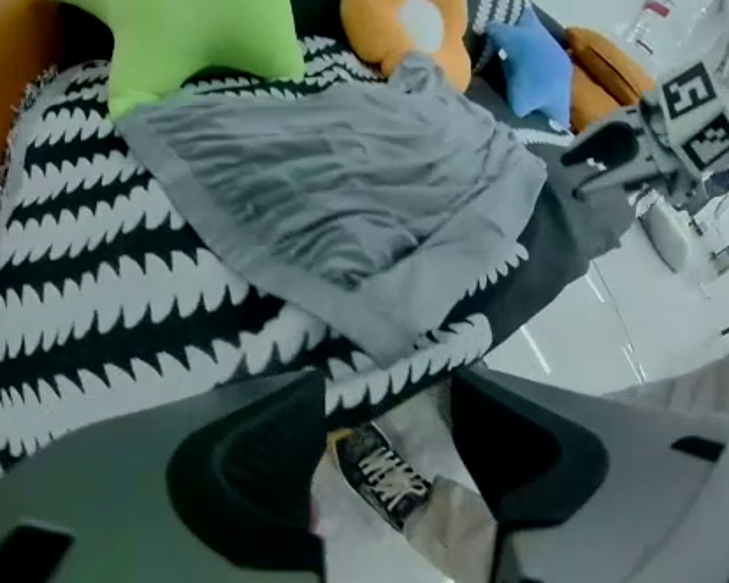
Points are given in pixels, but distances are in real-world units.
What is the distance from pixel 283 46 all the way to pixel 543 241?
0.415 m

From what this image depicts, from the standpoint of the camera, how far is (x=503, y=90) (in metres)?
0.523

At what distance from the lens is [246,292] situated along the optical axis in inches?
6.80

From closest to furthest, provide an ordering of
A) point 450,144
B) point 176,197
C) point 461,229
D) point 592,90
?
point 176,197
point 461,229
point 450,144
point 592,90

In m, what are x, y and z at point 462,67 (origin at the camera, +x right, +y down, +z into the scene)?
(0.207, -0.468, 0.415)

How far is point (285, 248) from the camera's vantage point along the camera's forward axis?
7.39 inches

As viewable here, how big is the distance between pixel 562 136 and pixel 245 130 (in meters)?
0.774

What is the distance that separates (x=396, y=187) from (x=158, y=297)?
20.5 centimetres

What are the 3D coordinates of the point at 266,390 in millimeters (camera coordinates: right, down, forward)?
(-28, 29, 75)

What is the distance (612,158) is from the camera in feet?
0.683

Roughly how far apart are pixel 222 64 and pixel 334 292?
317 millimetres

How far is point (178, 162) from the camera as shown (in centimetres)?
17.8

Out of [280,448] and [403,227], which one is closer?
[280,448]

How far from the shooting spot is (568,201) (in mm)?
372

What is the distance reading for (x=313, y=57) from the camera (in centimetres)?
31.6

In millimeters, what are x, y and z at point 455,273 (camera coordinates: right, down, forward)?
(80, -15, 225)

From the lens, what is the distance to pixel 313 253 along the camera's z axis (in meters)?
0.190

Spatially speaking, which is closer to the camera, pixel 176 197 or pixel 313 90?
pixel 176 197

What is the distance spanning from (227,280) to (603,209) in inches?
26.36

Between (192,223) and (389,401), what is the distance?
18.6 centimetres

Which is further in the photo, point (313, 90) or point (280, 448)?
point (313, 90)

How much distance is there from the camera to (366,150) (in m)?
0.222

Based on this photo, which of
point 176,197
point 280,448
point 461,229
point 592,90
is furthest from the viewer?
point 592,90
